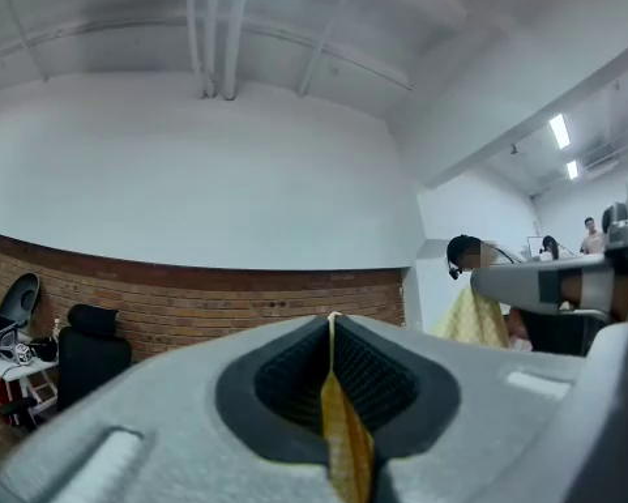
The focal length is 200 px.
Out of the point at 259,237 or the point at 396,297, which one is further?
the point at 396,297

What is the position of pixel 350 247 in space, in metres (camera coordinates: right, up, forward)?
(0.273, 0.027, 1.458)

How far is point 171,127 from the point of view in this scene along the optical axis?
3.714 feet

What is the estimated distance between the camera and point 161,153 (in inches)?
42.92

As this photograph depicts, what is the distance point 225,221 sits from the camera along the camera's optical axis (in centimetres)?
118.8

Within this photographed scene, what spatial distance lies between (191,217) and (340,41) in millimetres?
1913

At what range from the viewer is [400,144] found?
1802 millimetres

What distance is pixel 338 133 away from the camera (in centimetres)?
164.6

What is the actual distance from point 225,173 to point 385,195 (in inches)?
53.68

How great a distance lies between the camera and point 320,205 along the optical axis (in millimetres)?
1437

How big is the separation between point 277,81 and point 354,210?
1.472 m

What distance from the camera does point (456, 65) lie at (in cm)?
97.8

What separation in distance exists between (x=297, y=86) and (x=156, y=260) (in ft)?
6.235

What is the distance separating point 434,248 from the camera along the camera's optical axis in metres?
1.564

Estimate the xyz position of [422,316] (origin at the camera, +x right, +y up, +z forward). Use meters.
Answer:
(0.882, -0.568, 1.483)

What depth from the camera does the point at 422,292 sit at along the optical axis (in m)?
1.532

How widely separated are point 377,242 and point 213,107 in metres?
1.759

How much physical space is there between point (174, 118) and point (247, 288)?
1392mm

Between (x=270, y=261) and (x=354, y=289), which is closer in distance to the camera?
(x=270, y=261)

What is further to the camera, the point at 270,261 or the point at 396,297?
the point at 396,297

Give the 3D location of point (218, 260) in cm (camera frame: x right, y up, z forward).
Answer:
(-56.9, -6.4, 114.1)
